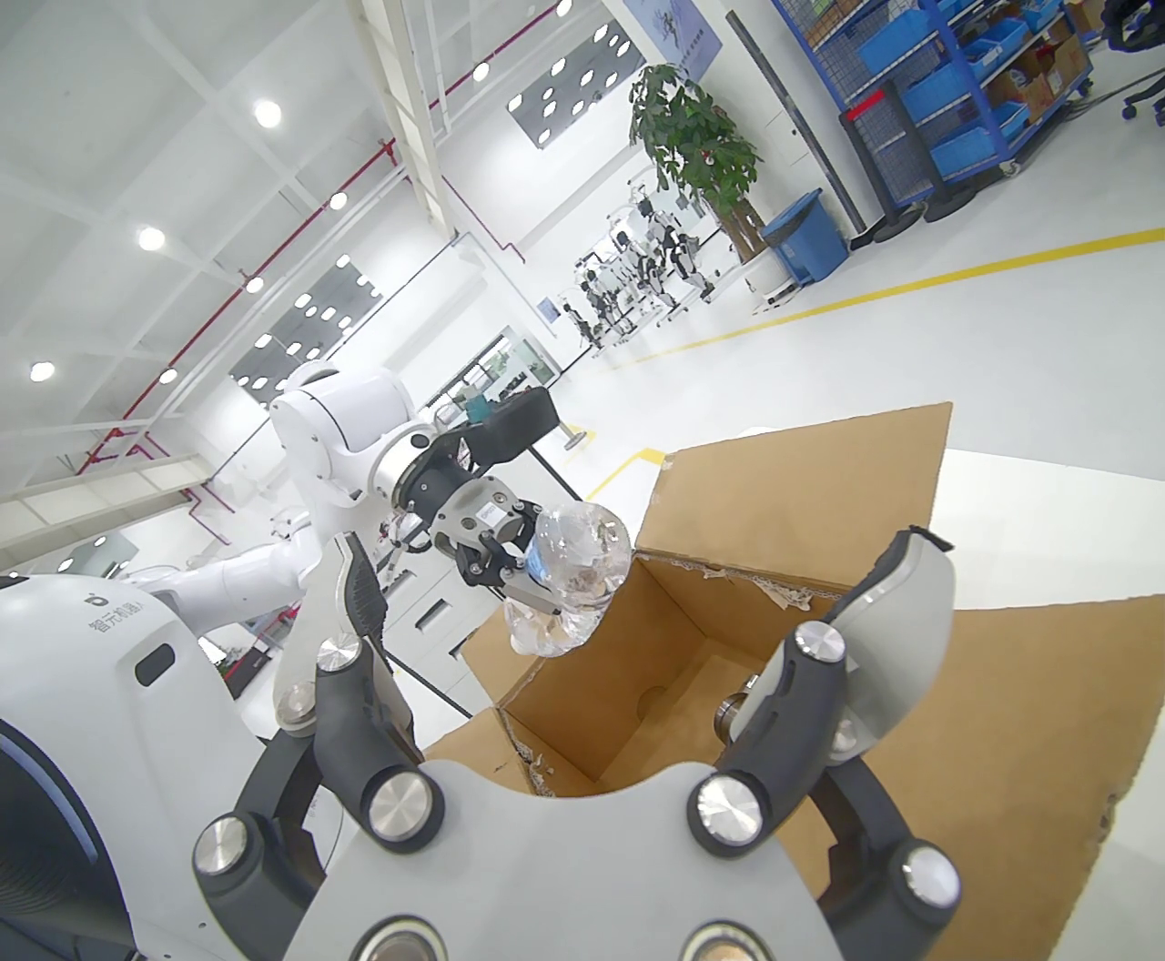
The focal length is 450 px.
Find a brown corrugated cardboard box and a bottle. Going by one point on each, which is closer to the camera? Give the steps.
Brown corrugated cardboard box: at (588, 732), depth ≈ 50.6 cm
Bottle: at (580, 549), depth ≈ 31.3 cm
Comparison: 31.3 < 50.6
Closer: bottle
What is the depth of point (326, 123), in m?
4.358
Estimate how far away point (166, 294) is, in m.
4.391
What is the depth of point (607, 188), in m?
5.792
